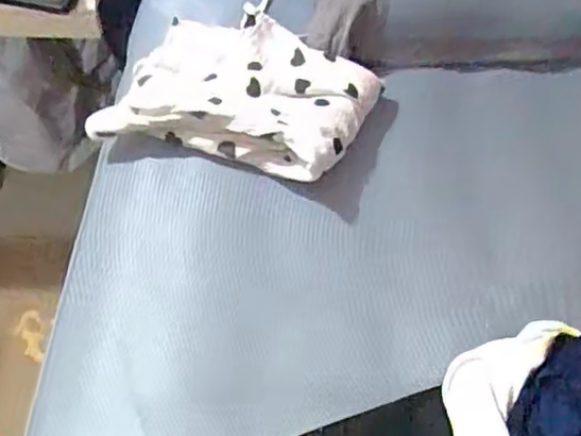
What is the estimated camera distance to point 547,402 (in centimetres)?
57.4

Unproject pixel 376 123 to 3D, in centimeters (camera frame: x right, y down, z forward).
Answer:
(10.5, -11.5, 82.4)

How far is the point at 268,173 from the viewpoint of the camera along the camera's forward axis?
0.800 meters

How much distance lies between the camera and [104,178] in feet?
2.779

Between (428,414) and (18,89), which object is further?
(18,89)

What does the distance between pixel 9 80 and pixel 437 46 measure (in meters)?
0.693

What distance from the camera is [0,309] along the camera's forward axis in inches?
52.38

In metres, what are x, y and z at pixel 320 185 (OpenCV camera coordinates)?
(0.035, -0.038, 0.790)

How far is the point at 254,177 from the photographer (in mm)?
808

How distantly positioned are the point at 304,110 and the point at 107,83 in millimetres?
740

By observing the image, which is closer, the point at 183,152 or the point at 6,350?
the point at 183,152

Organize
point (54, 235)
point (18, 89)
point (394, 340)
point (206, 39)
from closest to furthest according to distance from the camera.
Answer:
point (394, 340), point (206, 39), point (18, 89), point (54, 235)

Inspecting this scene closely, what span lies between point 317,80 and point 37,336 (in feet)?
2.605

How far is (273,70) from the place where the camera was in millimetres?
851

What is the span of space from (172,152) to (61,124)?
491 millimetres

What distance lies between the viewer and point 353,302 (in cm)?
80.7

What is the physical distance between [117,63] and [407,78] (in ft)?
2.379

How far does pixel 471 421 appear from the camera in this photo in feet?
1.984

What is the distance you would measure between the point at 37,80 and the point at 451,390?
0.878 metres

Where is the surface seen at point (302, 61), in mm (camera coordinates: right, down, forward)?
(15, -197, 851)

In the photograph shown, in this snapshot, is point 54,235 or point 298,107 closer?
point 298,107

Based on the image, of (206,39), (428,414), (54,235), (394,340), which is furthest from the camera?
(54,235)

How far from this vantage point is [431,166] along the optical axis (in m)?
0.888
